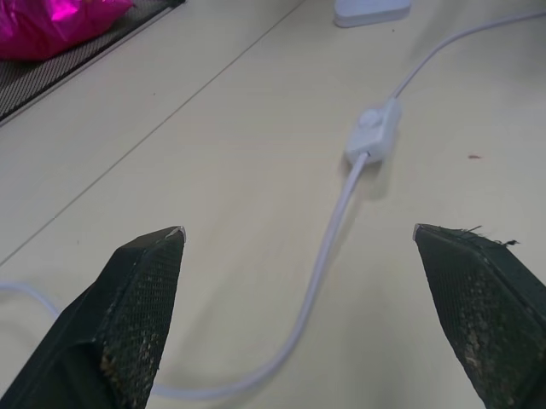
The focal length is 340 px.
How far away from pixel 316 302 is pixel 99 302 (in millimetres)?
116

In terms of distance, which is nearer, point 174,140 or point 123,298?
point 123,298

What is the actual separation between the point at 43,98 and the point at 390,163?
1.194 ft

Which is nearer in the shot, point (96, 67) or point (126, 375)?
point (126, 375)

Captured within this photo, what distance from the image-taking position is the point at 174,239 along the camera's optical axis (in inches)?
3.61

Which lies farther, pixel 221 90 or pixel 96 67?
pixel 96 67

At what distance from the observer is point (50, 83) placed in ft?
1.242

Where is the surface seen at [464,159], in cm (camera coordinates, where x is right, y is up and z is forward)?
(11.8, 2.9, 20.6)

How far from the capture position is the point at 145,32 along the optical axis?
42.0 cm

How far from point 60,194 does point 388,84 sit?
0.268 metres

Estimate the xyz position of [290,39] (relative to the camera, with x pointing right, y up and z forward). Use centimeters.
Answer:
(1.7, 17.0, 34.1)

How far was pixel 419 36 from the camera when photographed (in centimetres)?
29.5

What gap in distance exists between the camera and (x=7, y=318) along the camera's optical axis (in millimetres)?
195

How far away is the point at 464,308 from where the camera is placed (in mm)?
77

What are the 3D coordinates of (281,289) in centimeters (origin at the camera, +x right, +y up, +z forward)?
(0.4, -4.3, 17.2)

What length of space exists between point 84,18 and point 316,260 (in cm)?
44.0

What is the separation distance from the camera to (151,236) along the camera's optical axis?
90mm

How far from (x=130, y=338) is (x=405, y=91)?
0.823ft

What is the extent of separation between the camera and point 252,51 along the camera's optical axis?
1.109 ft

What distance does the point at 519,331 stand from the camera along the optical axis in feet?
0.199

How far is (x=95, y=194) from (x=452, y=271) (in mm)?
245

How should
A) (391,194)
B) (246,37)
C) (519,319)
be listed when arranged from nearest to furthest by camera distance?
1. (519,319)
2. (391,194)
3. (246,37)

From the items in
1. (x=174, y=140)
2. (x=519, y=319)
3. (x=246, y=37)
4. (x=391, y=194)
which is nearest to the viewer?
(x=519, y=319)
